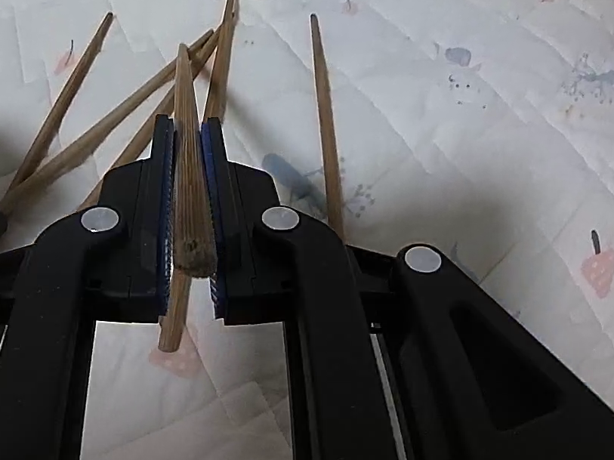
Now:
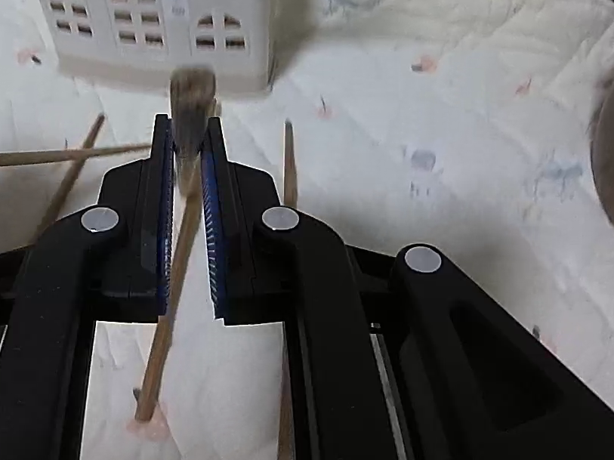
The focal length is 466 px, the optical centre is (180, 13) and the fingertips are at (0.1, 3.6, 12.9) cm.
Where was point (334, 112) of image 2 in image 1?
[361, 9]
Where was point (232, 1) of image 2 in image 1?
out of view
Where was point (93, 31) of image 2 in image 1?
out of view
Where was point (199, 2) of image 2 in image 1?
out of view
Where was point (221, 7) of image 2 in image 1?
out of view
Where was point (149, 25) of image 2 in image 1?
out of view
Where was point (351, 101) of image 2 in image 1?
out of view
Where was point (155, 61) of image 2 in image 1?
out of view
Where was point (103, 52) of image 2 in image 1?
out of view
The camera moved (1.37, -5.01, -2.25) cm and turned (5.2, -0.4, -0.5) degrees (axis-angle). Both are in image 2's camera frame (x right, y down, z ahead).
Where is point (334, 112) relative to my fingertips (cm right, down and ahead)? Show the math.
Same point in image 1: (361, 9)
Lens distortion: too large to triangulate
Depth ≈ 34.1 cm
Right of the camera ≈ 11.9 cm
Down from the camera ≈ 7.7 cm
Offset = (right, down, depth) − fingertips = (11.9, 7.7, 34.1) − (0.1, 3.6, 12.9) = (11.8, 4.1, 21.2) cm
If I closed now, would that point be between the fingertips? no
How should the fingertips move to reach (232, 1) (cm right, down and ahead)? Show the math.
Same point in image 1: out of view, so can't triangulate
Depth ≈ 32.1 cm
Right of the camera = (x − centre x) × depth / focal length = (232 − 180) × 32.1 / 466 = 3.6 cm
Down from the camera = (y − centre y) × depth / focal length = (1 − 13) × 32.1 / 466 = -0.8 cm
Offset = (right, down, depth) − fingertips = (3.6, -0.8, 32.1) − (0.1, 3.6, 12.9) = (3.5, -4.4, 19.2) cm
If I closed now, would that point be between the fingertips? no
